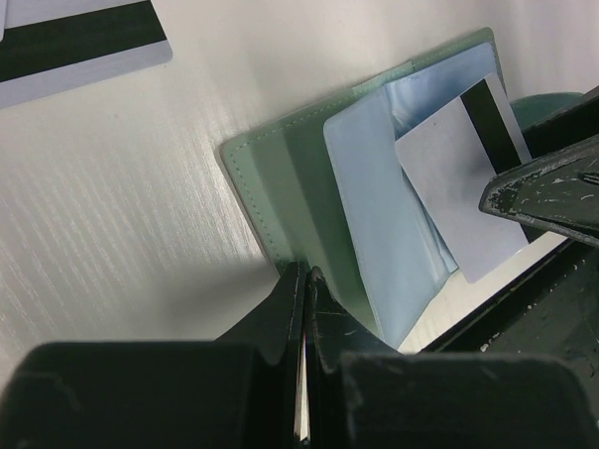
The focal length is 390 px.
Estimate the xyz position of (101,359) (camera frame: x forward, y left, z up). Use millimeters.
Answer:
(33, 17, -12)

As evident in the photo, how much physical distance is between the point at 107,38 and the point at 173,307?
0.088 metres

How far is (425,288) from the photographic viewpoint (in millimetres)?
179

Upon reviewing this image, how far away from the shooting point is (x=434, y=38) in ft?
0.606

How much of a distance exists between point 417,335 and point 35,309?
6.24 inches

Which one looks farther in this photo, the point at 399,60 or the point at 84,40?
the point at 399,60

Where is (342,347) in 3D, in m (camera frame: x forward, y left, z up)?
(0.075, -0.008, -0.024)

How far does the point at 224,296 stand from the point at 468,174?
11.9cm

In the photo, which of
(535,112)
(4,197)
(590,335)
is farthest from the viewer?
(590,335)

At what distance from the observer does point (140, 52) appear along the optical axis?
123 mm

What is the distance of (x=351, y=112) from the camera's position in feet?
0.495

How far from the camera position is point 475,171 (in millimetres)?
173

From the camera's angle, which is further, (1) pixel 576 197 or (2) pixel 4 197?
(1) pixel 576 197

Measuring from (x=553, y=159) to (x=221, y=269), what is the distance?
0.427 feet

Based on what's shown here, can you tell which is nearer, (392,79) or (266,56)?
(266,56)

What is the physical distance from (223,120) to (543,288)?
0.722ft

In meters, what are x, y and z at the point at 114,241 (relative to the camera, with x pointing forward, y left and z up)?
(0.122, 0.059, -0.005)

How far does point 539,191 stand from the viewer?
5.85 inches

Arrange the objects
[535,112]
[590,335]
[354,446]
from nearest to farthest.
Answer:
[354,446] → [535,112] → [590,335]

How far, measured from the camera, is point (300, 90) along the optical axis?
152mm

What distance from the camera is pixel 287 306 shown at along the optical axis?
3.96 inches

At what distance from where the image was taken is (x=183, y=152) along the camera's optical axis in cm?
13.1

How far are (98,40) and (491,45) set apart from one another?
0.184 metres
